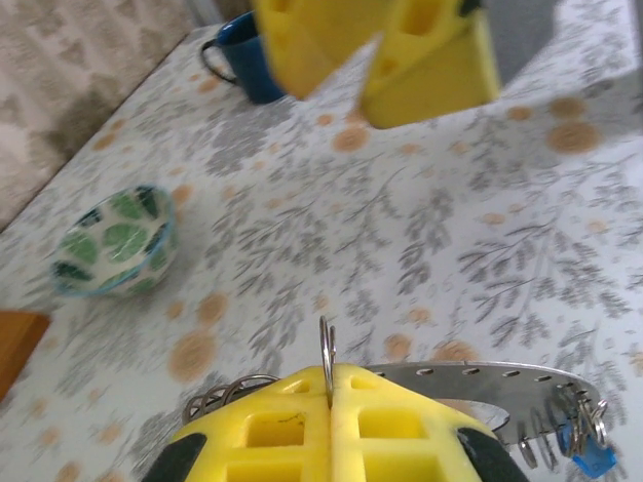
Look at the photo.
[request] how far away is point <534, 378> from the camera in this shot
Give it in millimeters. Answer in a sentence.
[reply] The depth is 133 millimeters.
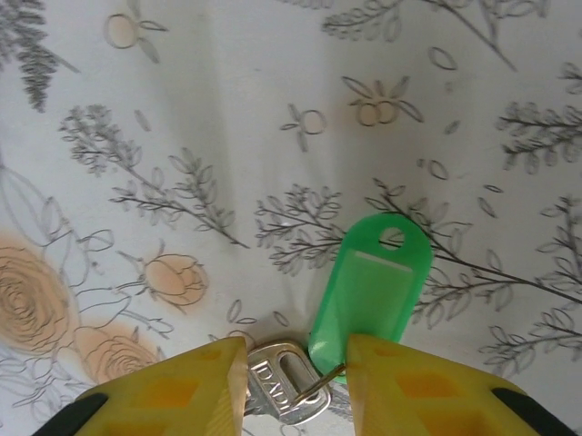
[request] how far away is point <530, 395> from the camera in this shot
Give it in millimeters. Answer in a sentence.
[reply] The depth is 90 millimeters.
